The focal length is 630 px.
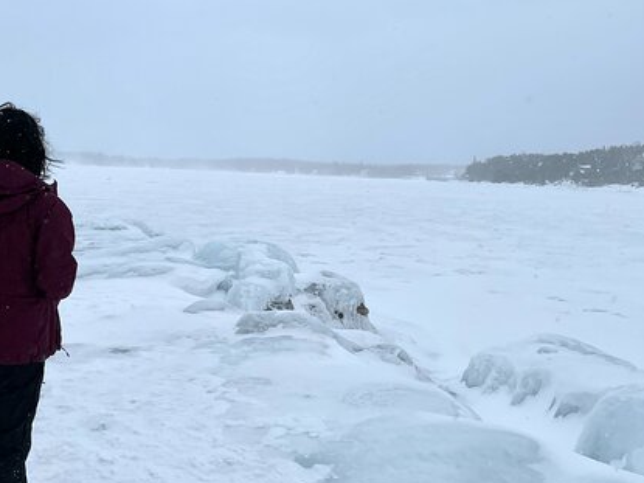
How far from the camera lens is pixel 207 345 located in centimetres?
611

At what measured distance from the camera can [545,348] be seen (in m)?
7.23

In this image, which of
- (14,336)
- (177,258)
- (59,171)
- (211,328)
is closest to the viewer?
(14,336)

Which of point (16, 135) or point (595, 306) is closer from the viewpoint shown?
point (16, 135)

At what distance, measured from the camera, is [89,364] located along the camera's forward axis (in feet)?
18.0

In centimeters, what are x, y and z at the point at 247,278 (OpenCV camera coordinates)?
(-106, 52, 885)

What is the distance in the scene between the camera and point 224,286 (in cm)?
966

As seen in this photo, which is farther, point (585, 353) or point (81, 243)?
point (81, 243)

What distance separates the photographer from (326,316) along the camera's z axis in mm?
9135

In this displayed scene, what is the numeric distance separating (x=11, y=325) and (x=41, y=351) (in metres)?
0.16

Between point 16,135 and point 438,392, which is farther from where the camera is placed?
point 438,392

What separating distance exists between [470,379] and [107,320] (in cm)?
432

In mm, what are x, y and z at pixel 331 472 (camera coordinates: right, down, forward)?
(49, 1283, 3550)

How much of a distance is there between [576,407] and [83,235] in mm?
12908

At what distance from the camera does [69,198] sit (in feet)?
101

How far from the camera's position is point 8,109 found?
2515 millimetres

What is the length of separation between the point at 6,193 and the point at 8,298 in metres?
0.42

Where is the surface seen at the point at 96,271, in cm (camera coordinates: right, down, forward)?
(-379, 50, 1042)

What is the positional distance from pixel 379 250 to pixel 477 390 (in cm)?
1161

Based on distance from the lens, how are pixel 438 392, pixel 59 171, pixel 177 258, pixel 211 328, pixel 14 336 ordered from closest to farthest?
pixel 14 336 → pixel 438 392 → pixel 211 328 → pixel 177 258 → pixel 59 171

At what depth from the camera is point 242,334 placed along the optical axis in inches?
253

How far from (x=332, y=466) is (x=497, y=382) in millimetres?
4046

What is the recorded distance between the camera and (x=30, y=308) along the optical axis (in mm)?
2466
